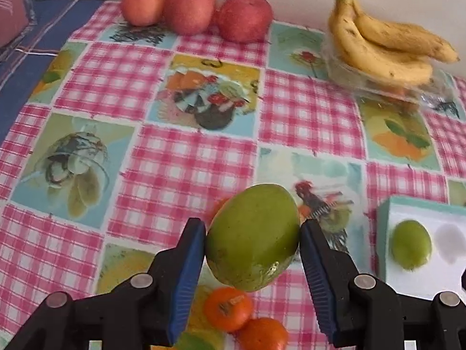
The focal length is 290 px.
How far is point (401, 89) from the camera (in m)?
0.319
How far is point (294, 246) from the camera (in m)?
0.112
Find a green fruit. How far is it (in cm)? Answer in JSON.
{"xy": [253, 237], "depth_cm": 10.7}
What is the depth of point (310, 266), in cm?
9.6
